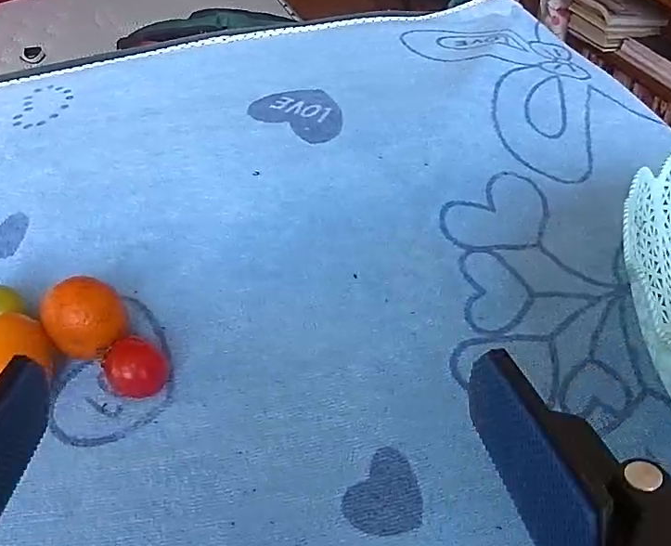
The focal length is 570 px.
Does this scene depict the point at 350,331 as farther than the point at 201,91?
No

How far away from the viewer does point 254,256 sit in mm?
293

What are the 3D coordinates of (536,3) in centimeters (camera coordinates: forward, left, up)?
(161.5, -67.6, 83.6)

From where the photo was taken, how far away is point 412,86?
41.5cm

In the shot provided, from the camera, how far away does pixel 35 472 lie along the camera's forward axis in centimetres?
20.0

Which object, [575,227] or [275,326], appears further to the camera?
[575,227]

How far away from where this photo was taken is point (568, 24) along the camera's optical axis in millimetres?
1656

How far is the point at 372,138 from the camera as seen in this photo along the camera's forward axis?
366 millimetres

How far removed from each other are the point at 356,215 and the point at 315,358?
0.097 metres

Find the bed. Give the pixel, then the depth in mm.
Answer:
(125, 6), 1622 mm

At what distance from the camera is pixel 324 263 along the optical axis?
29.2cm

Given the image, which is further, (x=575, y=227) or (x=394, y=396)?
(x=575, y=227)

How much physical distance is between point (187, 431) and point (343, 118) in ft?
0.808

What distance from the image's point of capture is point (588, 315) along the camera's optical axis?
26.5cm

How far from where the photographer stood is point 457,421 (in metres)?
0.231

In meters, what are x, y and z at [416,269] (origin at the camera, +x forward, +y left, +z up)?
(0.289, -0.041, 0.001)

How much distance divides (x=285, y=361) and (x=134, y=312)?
0.256 feet

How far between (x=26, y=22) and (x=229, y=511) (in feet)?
6.286
